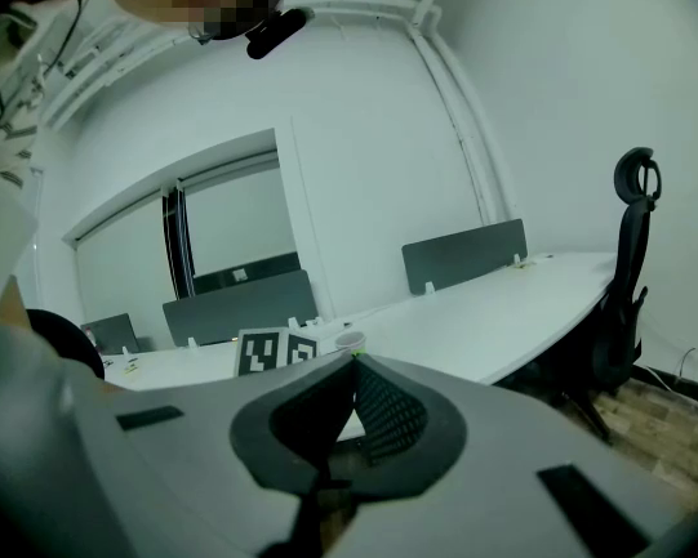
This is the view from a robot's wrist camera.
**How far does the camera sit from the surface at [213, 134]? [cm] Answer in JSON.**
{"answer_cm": 79.8}

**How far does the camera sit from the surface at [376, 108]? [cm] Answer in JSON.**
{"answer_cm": 88.1}

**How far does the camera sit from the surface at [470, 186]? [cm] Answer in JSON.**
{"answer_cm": 98.0}

